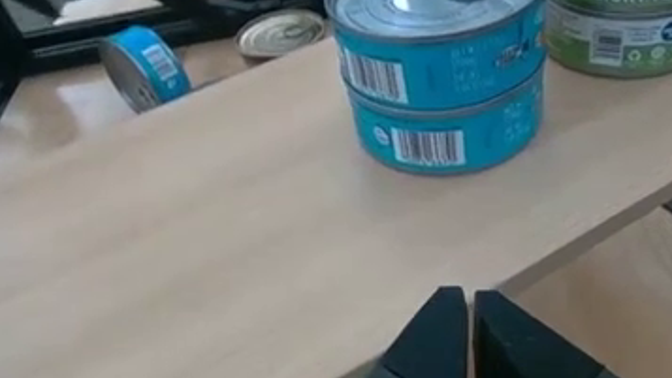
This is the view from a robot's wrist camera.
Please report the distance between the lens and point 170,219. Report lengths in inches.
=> 10.3 in, roughly.
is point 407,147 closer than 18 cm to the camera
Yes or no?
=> no
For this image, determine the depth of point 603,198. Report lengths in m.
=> It's 0.218 m away.
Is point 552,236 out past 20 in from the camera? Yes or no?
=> no
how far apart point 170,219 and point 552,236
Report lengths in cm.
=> Close to 15.4 cm.
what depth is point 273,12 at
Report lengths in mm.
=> It's 626 mm away.
